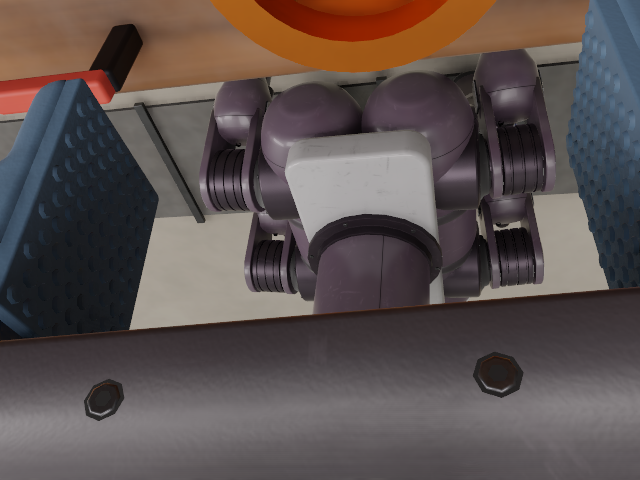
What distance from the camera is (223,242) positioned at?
6.291 ft

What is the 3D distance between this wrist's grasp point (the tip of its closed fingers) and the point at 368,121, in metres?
0.702

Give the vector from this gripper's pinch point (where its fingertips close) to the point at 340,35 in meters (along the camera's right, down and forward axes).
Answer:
(0.003, -0.041, 0.074)

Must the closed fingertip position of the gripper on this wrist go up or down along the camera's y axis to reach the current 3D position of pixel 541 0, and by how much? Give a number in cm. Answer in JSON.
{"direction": "up", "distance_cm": 10.5}

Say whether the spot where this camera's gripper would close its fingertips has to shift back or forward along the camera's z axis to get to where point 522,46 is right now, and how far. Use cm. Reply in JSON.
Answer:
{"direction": "forward", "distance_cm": 23.6}

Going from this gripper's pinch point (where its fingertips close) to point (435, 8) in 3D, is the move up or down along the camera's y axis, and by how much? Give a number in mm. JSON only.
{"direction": "up", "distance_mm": 45}

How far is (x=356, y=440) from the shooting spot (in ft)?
0.200

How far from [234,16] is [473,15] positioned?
0.075 m

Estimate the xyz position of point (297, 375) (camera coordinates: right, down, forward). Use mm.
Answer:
(-2, 15, 66)

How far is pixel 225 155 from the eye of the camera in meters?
0.920

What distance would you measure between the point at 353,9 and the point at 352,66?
0.019 meters

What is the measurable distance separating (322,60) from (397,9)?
0.030 metres

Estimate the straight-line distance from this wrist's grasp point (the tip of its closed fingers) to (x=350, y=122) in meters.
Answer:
0.708

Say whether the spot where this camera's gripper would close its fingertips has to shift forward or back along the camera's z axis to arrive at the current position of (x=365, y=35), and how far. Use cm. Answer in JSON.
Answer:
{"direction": "forward", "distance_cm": 7.3}

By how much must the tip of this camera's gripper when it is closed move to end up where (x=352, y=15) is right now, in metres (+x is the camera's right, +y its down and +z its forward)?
(0.008, -0.050, 0.081)

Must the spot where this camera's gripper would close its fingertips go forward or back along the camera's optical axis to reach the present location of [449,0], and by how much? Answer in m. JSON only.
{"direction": "forward", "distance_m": 0.057}

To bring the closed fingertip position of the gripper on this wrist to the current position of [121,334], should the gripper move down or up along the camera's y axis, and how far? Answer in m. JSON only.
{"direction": "down", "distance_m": 0.038}

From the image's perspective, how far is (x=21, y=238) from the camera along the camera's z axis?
0.323 ft

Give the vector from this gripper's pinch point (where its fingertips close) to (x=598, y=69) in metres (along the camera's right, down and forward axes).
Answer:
(0.044, -0.002, -0.025)

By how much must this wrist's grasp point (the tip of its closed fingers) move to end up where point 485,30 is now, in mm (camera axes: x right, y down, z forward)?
(93, -95, 228)
